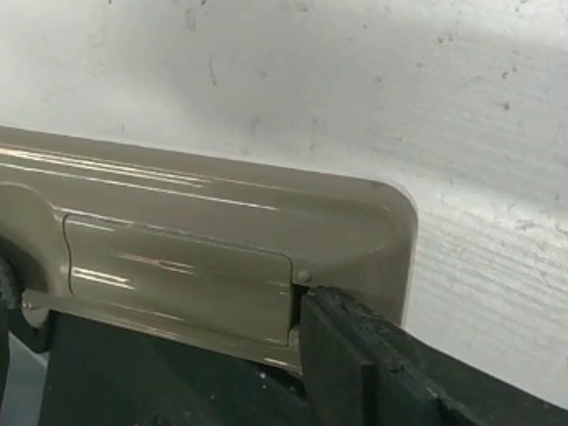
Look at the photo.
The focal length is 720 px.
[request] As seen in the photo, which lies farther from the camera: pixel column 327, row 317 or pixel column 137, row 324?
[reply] pixel column 137, row 324
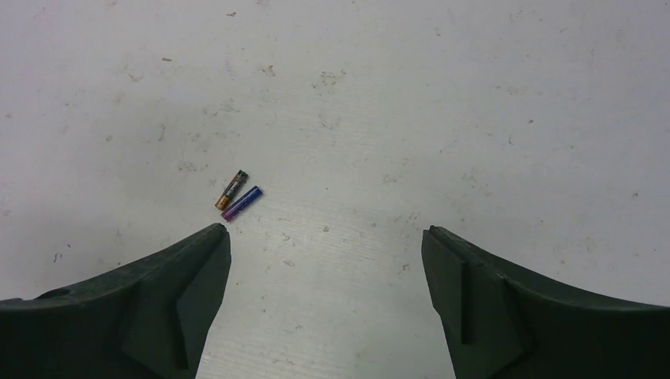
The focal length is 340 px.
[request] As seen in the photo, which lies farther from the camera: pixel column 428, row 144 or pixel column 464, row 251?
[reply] pixel column 428, row 144
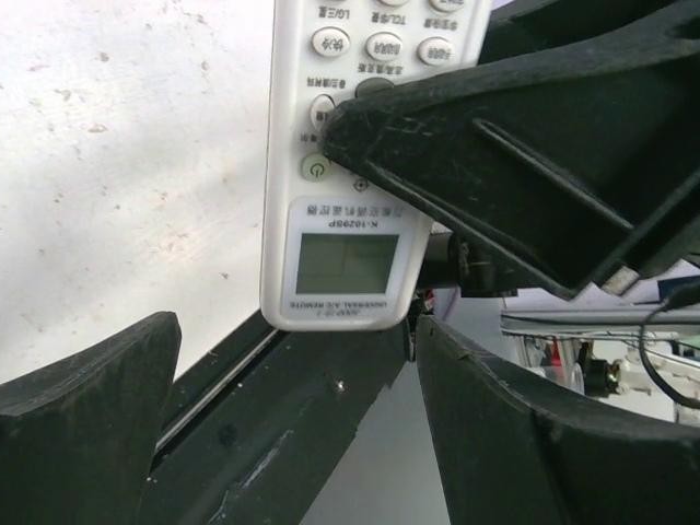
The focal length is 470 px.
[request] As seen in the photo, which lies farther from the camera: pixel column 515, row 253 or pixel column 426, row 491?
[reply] pixel column 426, row 491
